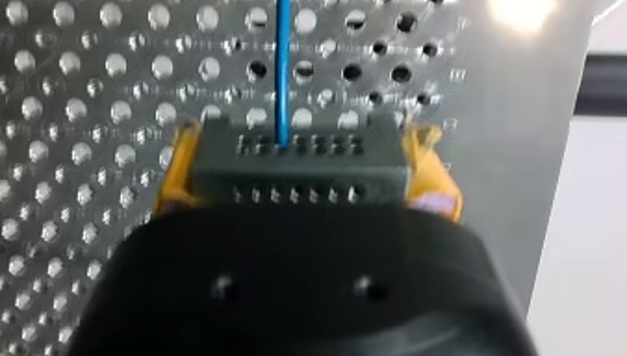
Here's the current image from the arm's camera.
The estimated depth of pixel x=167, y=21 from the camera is 23.0 cm.
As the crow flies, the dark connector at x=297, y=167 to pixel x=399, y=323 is 5.2 cm.
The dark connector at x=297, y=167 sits 11.1 cm from the camera.
